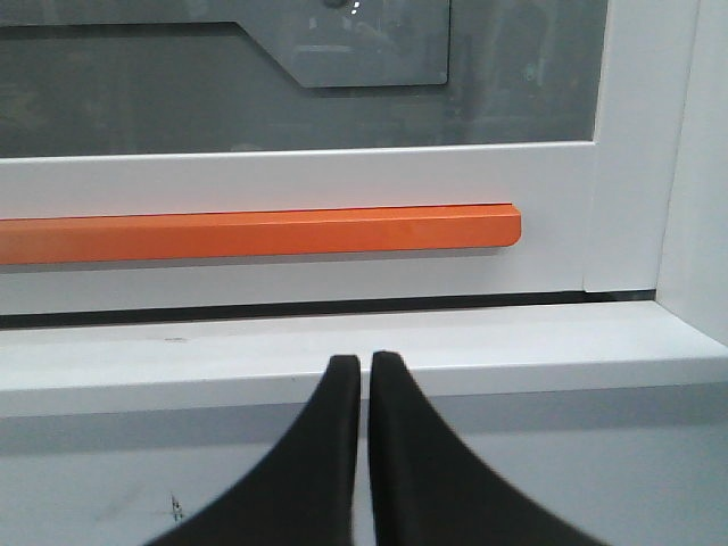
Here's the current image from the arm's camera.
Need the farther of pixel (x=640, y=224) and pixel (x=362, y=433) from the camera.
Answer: pixel (x=640, y=224)
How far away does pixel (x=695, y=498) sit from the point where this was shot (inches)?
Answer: 15.7 in
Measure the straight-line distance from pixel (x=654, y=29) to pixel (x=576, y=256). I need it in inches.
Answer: 6.0 in
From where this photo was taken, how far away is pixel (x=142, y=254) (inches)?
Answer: 14.3 in
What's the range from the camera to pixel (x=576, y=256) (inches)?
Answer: 15.6 in
